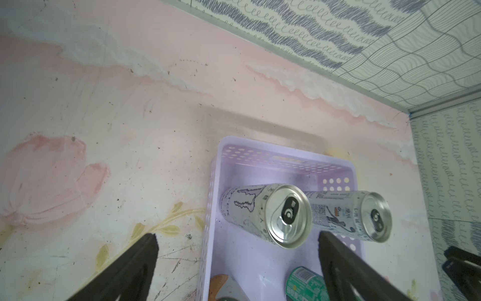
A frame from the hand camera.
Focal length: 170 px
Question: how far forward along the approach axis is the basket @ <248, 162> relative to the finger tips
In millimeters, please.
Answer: About 201 mm, forward only.

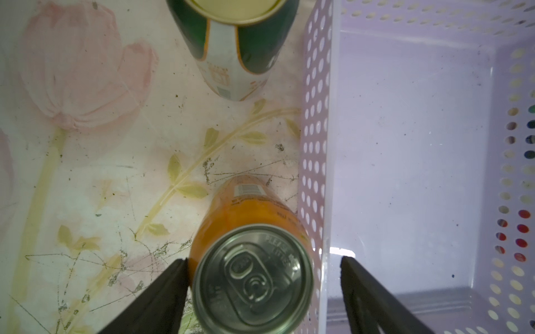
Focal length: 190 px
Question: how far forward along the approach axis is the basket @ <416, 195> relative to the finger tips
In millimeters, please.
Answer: About 118 mm, forward only.

